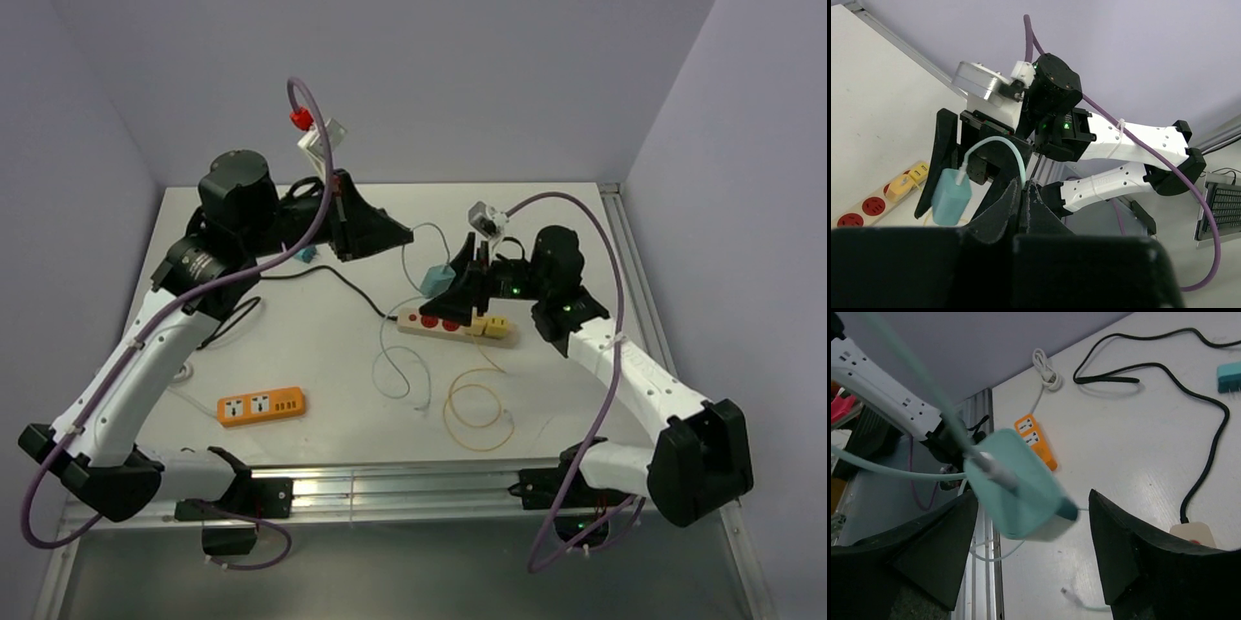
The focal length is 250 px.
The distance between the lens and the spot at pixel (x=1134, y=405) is 19.7 in.
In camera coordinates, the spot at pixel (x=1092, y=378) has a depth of 23.1 in.
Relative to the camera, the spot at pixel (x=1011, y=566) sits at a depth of 16.8 in.
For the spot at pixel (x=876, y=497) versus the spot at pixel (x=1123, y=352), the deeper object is the spot at pixel (x=876, y=497).
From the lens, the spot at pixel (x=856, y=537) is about 26.3 in away.
